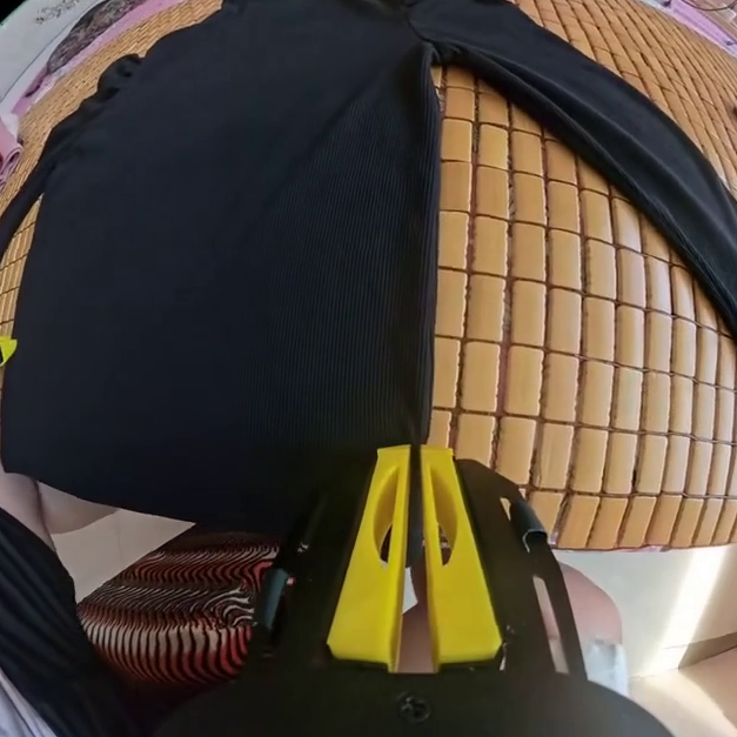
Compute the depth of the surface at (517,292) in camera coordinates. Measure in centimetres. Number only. 18.2
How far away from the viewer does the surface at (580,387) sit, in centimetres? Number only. 17.2
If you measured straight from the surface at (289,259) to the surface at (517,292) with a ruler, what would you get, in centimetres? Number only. 13.7
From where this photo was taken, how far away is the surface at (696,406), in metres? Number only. 0.153
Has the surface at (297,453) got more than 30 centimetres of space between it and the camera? no
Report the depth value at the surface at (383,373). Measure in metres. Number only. 0.180
